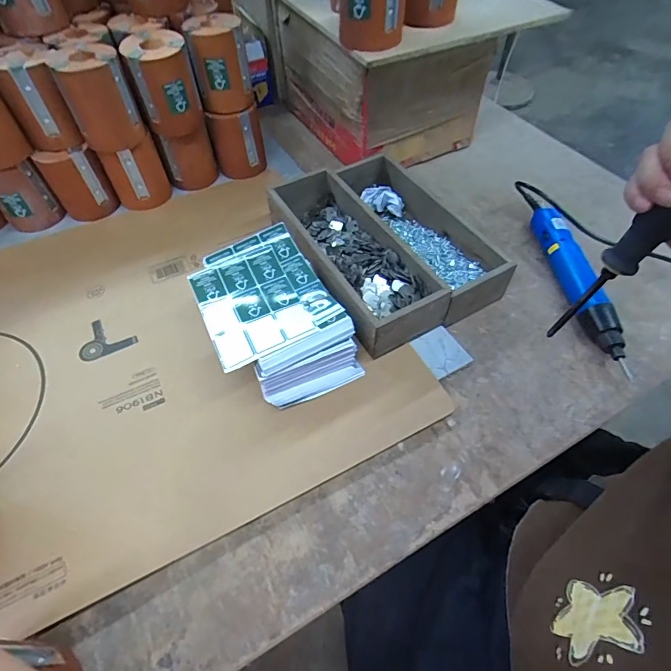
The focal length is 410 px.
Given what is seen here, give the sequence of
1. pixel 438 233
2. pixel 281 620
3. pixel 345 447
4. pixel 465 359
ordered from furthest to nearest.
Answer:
pixel 438 233 > pixel 465 359 > pixel 345 447 > pixel 281 620

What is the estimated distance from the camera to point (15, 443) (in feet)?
1.347

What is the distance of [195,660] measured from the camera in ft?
1.055

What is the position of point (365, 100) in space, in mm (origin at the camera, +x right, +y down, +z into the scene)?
(41, -326, 565)

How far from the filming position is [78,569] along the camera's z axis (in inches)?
13.59

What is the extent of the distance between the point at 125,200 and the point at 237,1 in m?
0.494

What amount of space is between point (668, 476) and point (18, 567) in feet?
1.629

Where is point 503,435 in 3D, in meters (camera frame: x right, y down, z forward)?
(0.177, 0.106, 0.429)

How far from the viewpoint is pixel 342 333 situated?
42.4cm

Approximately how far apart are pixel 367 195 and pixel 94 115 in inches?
14.64

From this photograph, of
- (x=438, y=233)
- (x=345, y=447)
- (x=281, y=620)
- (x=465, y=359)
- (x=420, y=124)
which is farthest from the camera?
(x=420, y=124)

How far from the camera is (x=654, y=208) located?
0.874 ft

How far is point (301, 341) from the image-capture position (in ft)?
1.359

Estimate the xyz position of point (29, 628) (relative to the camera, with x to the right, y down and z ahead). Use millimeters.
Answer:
(-241, 230, 320)

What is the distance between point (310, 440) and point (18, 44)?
0.612 metres

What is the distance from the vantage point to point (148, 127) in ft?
1.884

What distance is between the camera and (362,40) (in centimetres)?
48.8

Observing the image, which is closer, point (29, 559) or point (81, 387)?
point (29, 559)

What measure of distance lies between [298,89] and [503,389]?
64.0cm

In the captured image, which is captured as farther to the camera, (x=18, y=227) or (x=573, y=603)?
(x=18, y=227)

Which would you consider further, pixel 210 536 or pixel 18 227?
pixel 18 227

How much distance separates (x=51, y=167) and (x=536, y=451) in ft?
2.293

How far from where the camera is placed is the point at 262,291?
1.486 ft
